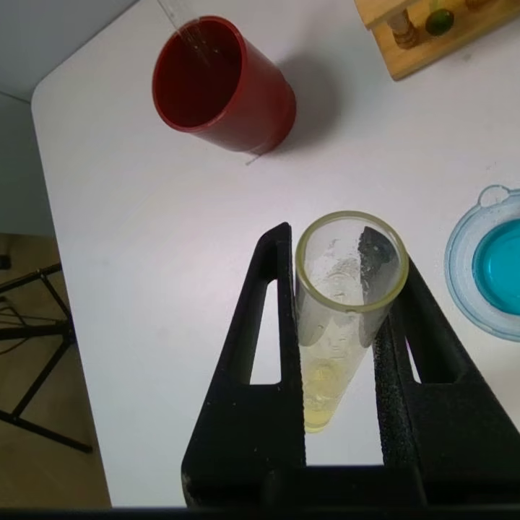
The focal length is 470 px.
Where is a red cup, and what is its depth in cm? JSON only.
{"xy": [237, 93], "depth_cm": 30.4}
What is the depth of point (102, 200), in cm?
48.9
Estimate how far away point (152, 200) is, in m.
0.456
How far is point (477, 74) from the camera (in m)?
0.326
